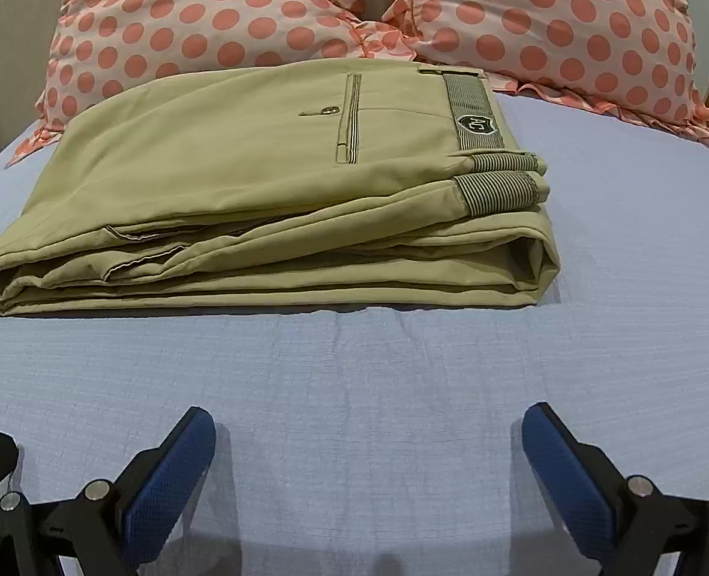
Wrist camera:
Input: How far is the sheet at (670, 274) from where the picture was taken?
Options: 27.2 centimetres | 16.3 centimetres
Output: 16.3 centimetres
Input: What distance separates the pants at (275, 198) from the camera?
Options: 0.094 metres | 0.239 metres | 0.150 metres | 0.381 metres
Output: 0.150 metres
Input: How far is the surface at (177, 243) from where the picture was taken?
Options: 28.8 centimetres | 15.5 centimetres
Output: 15.5 centimetres
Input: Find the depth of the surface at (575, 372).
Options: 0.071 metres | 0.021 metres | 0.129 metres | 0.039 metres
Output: 0.129 metres
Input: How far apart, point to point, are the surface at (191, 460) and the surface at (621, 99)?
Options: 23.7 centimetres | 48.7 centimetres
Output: 48.7 centimetres
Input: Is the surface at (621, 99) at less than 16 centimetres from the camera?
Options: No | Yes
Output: No
